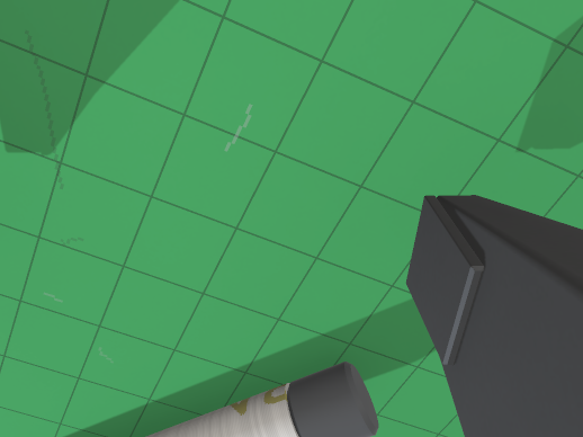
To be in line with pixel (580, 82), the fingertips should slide 6.5 centimetres to the right.
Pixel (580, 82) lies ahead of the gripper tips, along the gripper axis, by 1.3 centimetres.
